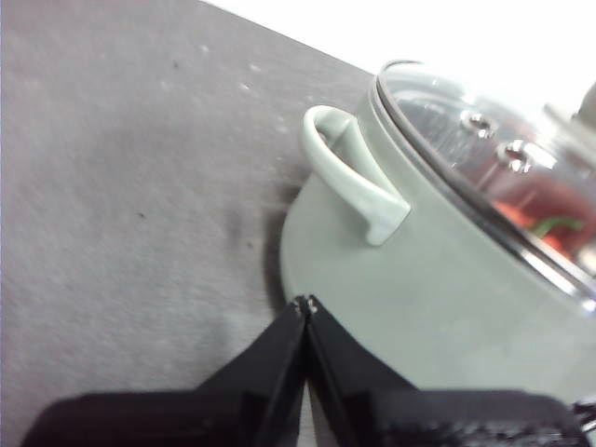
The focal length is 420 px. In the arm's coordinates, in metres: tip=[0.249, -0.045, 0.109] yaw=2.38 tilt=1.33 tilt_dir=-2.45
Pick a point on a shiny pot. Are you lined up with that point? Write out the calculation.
Shiny pot: pixel (440, 227)
Going straight down, the gripper lands: below the picture
Gap right in the picture ~ 0.047 m
Gap up in the picture ~ 0.042 m
Picture right, in the arm's axes = (cos(yaw), sin(yaw)) = (cos(2.38), sin(2.38)) = (-0.724, 0.690)
Picture up, in the arm's axes = (-sin(yaw), cos(yaw)) = (-0.690, -0.724)
Move = gap right * picture right + gap up * picture up = 0.047 * (-0.724, 0.690) + 0.042 * (-0.690, -0.724) = (-0.063, 0.002) m
Target = tip + move = (0.249, -0.045) + (-0.063, 0.002) = (0.186, -0.043) m
Distance to move = sqrt((-0.063)**2 + 0.002**2) = 0.063 m
Lined up (within 0.02 m)? 0.063 >= 0.02, so no
